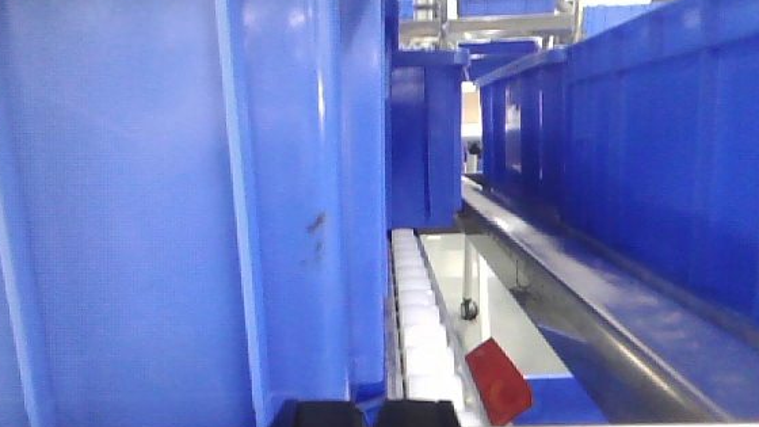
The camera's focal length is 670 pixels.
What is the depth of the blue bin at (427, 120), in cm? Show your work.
Real size: about 17.1 cm
Endpoints: (426, 227), (429, 52)
Size in pixels = sqrt((429 - 426)^2 + (227 - 52)^2) = 175 px
Depth = focal length * real size / size in pixels = 670 * 17.1 / 175 = 65.5 cm
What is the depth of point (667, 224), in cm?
40.6
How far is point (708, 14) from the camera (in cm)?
33.3
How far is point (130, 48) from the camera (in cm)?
18.1
